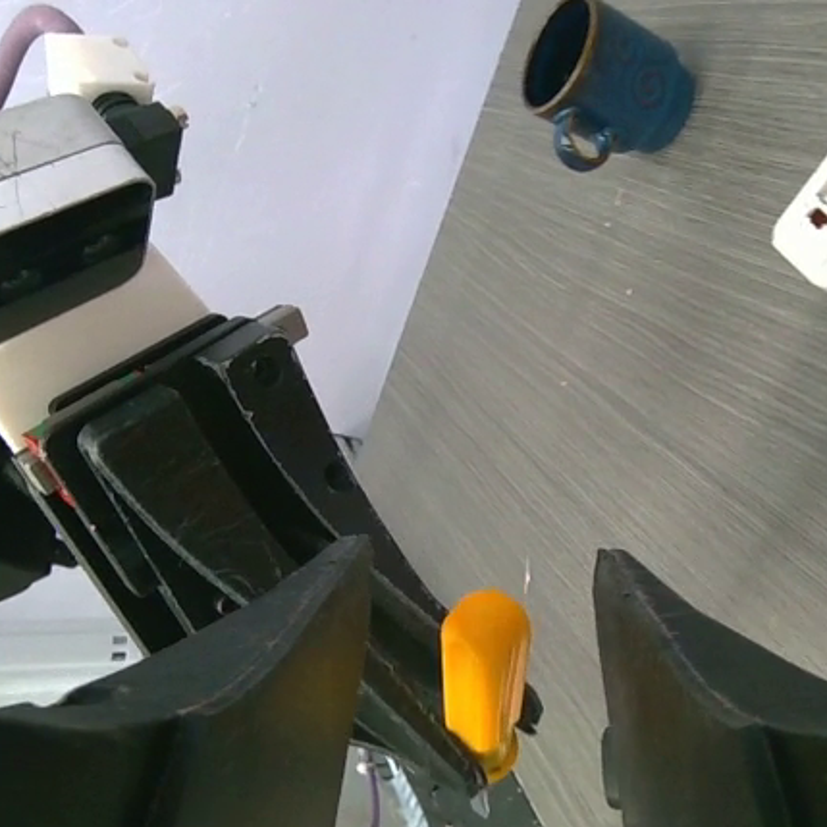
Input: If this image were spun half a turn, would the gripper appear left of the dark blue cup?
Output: no
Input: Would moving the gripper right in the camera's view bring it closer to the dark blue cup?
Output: yes
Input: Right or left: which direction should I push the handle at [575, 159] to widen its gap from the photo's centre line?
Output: right
